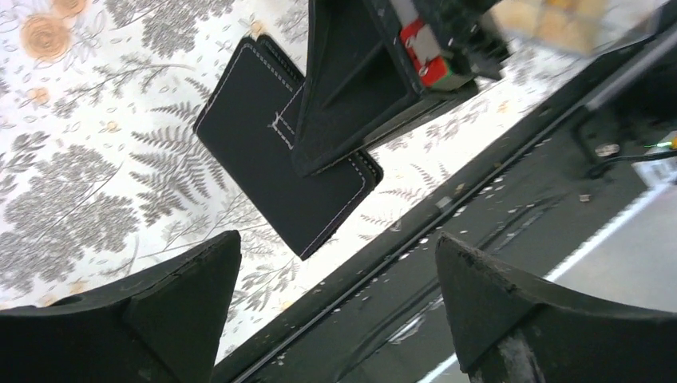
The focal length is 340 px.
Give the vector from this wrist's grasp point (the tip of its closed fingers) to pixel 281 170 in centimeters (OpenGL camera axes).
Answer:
(-2.9, 3.2, -3.6)

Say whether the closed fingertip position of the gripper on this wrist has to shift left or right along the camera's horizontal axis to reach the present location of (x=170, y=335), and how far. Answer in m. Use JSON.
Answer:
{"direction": "left", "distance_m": 0.042}

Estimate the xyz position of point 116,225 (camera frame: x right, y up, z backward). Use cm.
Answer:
(-21.3, -2.9, -32.5)

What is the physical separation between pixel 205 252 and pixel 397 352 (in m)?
0.302

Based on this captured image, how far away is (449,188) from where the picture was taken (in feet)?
1.156

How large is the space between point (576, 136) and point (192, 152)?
39.0 cm

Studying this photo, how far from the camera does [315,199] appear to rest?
18.0cm

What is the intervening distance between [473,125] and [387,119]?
255 millimetres

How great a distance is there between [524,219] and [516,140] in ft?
0.271

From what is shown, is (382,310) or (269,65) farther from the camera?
(382,310)

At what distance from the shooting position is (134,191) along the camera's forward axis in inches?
12.73

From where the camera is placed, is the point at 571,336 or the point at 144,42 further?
the point at 144,42

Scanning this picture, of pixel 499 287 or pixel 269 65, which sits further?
pixel 269 65

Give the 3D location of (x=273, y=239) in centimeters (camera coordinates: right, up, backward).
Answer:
(-6.6, -4.4, -34.0)

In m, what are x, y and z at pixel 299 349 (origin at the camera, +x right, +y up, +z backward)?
(-0.042, -0.159, -0.351)

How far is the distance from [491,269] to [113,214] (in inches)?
13.49

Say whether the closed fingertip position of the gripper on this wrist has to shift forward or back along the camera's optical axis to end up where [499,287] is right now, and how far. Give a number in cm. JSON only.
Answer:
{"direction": "back", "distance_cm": 6.1}

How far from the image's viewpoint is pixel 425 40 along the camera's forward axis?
0.330ft

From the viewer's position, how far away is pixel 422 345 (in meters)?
0.360

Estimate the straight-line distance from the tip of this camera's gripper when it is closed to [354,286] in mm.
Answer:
219

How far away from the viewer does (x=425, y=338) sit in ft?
1.178

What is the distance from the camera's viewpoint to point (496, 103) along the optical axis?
0.348 metres

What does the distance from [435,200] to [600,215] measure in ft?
0.601

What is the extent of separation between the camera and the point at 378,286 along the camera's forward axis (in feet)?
1.160

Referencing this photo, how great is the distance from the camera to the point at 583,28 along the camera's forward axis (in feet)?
1.132

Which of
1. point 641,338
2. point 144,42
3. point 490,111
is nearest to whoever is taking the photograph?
point 641,338

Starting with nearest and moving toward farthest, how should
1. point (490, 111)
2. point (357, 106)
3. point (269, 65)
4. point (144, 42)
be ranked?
point (357, 106) → point (269, 65) → point (144, 42) → point (490, 111)
